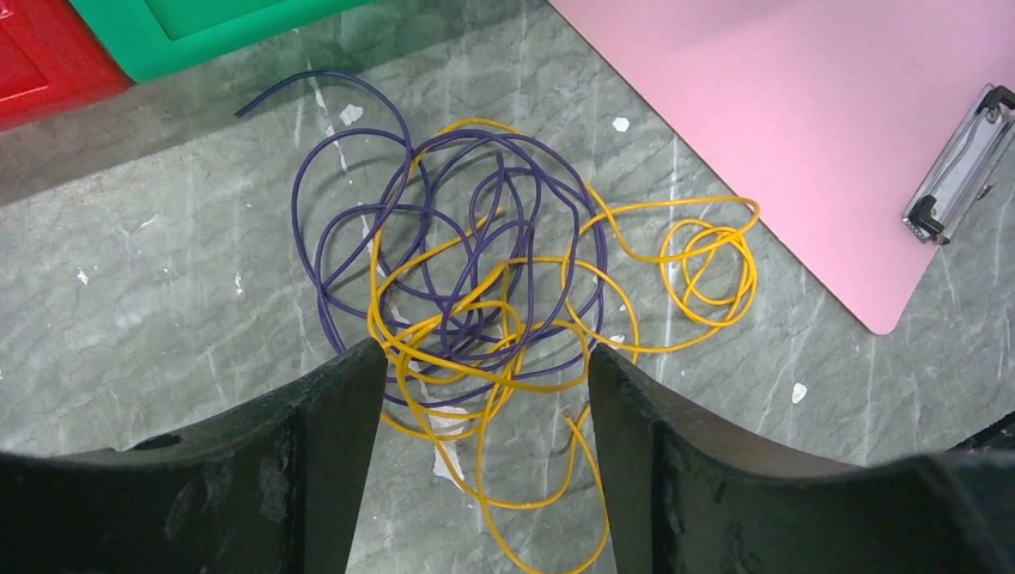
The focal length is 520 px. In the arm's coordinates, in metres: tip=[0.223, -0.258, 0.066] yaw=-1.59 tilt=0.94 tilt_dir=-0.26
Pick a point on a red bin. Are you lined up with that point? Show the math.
Red bin: at (61, 74)
Where the gripper would land if lowered vertically: (457, 339)
Error right in the image ~ -0.112 m
Error up in the image ~ 0.074 m
Image right, in the arm's axes = (cos(yaw), sin(yaw)) = (cos(-1.59), sin(-1.59)) = (-0.019, -1.000)
Image up, in the arm's axes = (-sin(yaw), cos(yaw)) = (1.000, -0.019)
Move = error right * image right + error up * image up = -0.112 * (-0.019, -1.000) + 0.074 * (1.000, -0.019) = (0.076, 0.111) m
Target = tip + move = (0.223, -0.258) + (0.076, 0.111) = (0.299, -0.147) m
Distance to move = sqrt(0.076**2 + 0.111**2) = 0.135 m
Lined up (within 0.02 m)? 0.135 >= 0.02, so no
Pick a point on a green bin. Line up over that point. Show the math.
Green bin: at (159, 35)
Where the gripper would land if lowered vertically: (457, 339)
Error right in the image ~ -0.089 m
Error up in the image ~ 0.087 m
Image right, in the arm's axes = (cos(yaw), sin(yaw)) = (cos(-1.59), sin(-1.59)) = (-0.019, -1.000)
Image up, in the arm's axes = (-sin(yaw), cos(yaw)) = (1.000, -0.019)
Move = error right * image right + error up * image up = -0.089 * (-0.019, -1.000) + 0.087 * (1.000, -0.019) = (0.089, 0.087) m
Target = tip + move = (0.223, -0.258) + (0.089, 0.087) = (0.312, -0.171) m
Distance to move = sqrt(0.089**2 + 0.087**2) = 0.124 m
Lined up already (within 0.02 m)? 0.124 >= 0.02, so no
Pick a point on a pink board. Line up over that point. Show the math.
Pink board: at (815, 92)
Where the gripper would land if lowered vertically: (457, 339)
Error right in the image ~ 0.181 m
Error up in the image ~ 0.117 m
Image right, in the arm's axes = (cos(yaw), sin(yaw)) = (cos(-1.59), sin(-1.59)) = (-0.019, -1.000)
Image up, in the arm's axes = (-sin(yaw), cos(yaw)) = (1.000, -0.019)
Move = error right * image right + error up * image up = 0.181 * (-0.019, -1.000) + 0.117 * (1.000, -0.019) = (0.114, -0.183) m
Target = tip + move = (0.223, -0.258) + (0.114, -0.183) = (0.337, -0.441) m
Distance to move = sqrt(0.114**2 + (-0.183)**2) = 0.216 m
Lined up already (within 0.02 m)? 0.216 >= 0.02, so no
